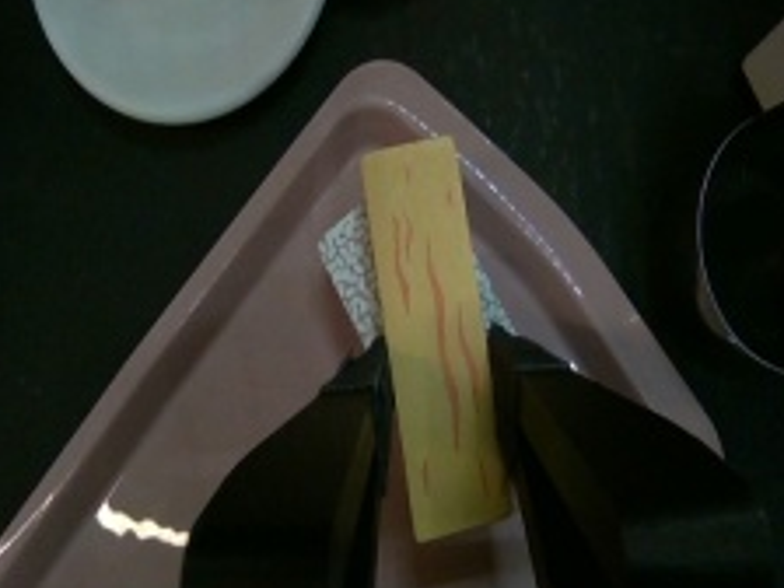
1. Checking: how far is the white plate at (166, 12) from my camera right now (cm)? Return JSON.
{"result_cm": 18.0}
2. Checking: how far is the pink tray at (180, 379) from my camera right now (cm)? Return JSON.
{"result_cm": 16.9}
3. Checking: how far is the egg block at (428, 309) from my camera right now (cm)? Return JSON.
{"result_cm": 13.8}
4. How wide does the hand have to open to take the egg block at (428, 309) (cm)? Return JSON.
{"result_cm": 2.4}
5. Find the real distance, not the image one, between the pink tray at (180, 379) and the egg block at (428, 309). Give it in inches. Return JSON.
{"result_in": 3.3}
